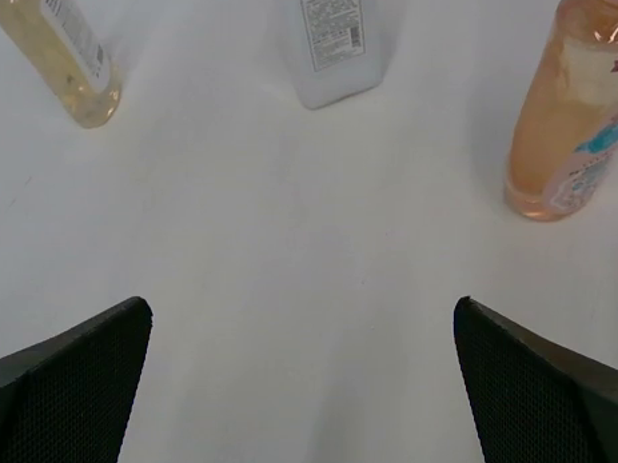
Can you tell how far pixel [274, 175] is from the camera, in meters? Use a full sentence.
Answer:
Pixel [274, 175] sits 0.450m from the camera.
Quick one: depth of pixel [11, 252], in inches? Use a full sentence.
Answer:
Looking through the camera, pixel [11, 252] is about 18.0in away.
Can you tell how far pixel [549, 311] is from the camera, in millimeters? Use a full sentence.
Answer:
Along the camera's viewing axis, pixel [549, 311] is 348mm out.
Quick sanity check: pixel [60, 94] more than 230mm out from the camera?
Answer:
yes
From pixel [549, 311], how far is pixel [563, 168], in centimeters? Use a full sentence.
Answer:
Pixel [563, 168] lies at a distance from pixel [549, 311] of about 9.5cm.
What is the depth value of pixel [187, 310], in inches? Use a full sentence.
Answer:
From where the picture was taken, pixel [187, 310] is about 15.6in away.
